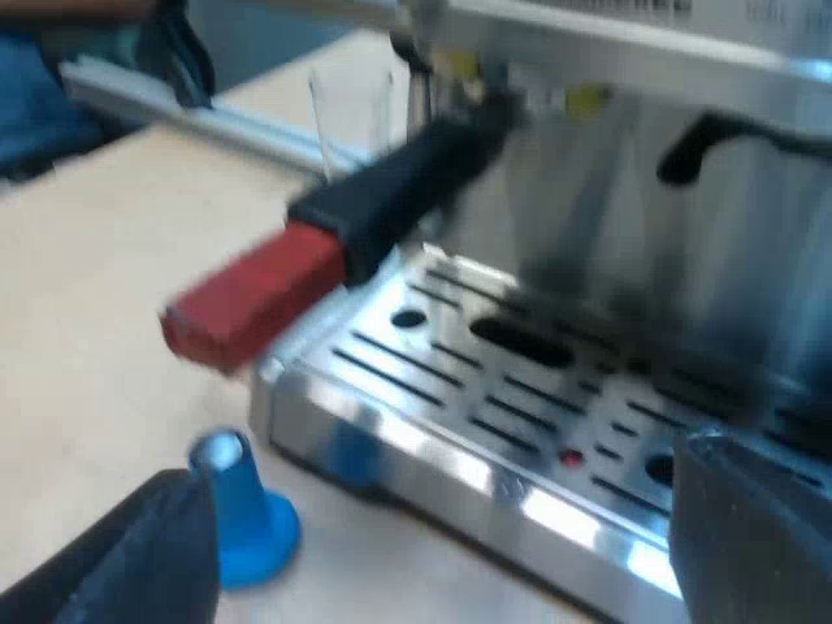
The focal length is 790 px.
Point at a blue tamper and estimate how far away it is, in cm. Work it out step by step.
Location: (241, 507)
Endpoints: (226, 428), (267, 582)
Span in pixels = √((267 − 226)² + (582 − 428)²) = 159 px
Physical span ≈ 7.1 cm
Distance = focal length × physical span / span in pixels = 790 × 7.1 / 159 = 35.3 cm
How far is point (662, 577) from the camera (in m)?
0.290
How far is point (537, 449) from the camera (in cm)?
33.7
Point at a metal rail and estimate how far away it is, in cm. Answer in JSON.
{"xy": [195, 111], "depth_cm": 66.4}
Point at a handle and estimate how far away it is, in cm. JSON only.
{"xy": [403, 182], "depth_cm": 23.5}
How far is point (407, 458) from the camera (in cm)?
34.3
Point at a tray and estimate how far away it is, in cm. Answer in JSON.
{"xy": [520, 390], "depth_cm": 36.4}
